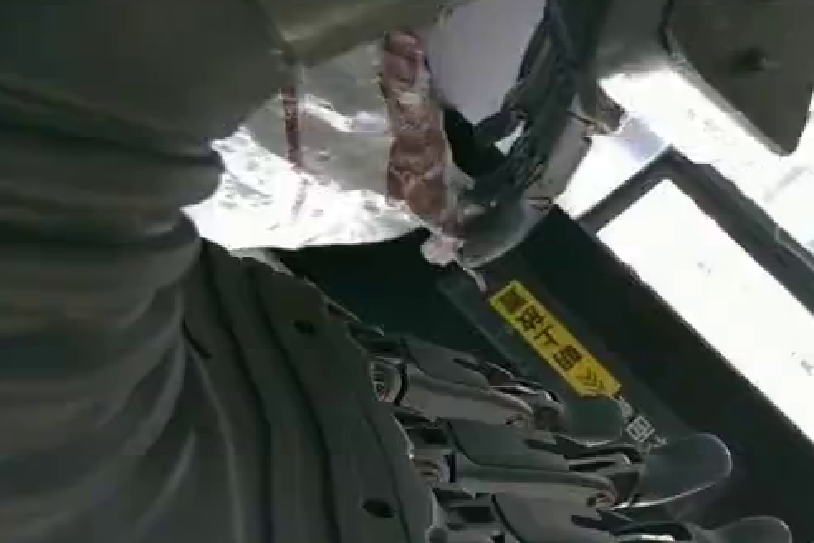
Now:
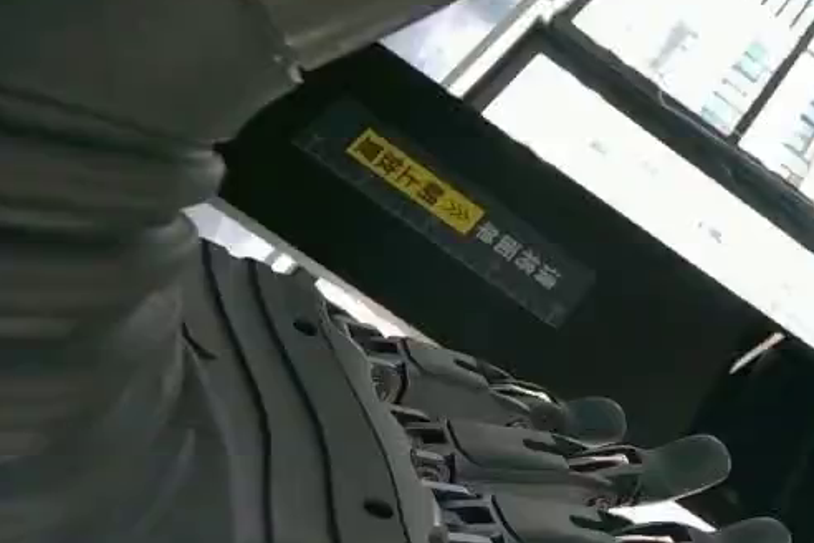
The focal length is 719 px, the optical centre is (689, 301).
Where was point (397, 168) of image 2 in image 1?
[537, 325]
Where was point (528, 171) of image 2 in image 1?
[673, 344]
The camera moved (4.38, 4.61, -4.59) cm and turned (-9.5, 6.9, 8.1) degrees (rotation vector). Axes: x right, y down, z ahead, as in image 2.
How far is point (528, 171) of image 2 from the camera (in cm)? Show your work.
In image 1: (673, 344)
Lens distortion: small
Corrected for the turn = (673, 344) rotated by (9.5, -6.9, -8.1) degrees = (583, 233)
Parallax in y = 233 - 171 = 62 px
Pixels from centre = 233 - 301 = -68 px
Depth = (focal length * move down - pixels from centre * move ahead) / parallax = (719 * 4.61 - (-68) * (-4.59)) / 62 = (3314.59 - 312.12) / 62 = 3002.47 / 62 = 48.4 cm
